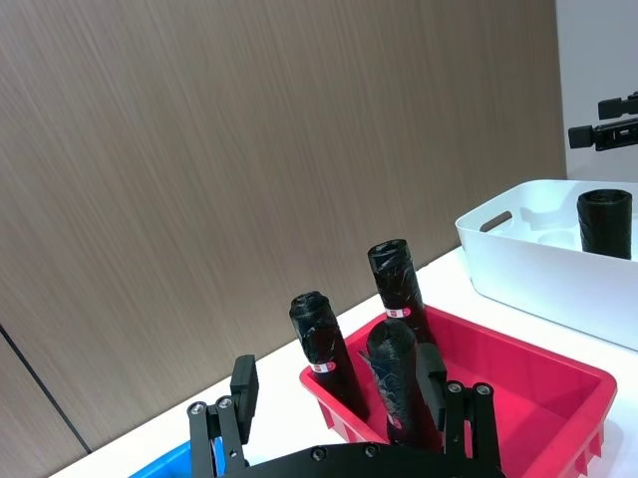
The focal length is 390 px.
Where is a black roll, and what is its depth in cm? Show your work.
Pixel: (313, 318)
Edges: (311, 365), (345, 352)
Span in pixels = √((345 - 311)² + (365 - 352)²) = 36 px
Actual span ≈ 3.7 cm
Distance from the camera = focal length · actual span / span in pixels = 390 · 3.7 / 36 = 40.1 cm
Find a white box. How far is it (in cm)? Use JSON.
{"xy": [528, 264], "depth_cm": 47.2}
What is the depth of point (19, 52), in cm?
41.1
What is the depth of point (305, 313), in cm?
37.8
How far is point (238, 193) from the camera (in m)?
0.543
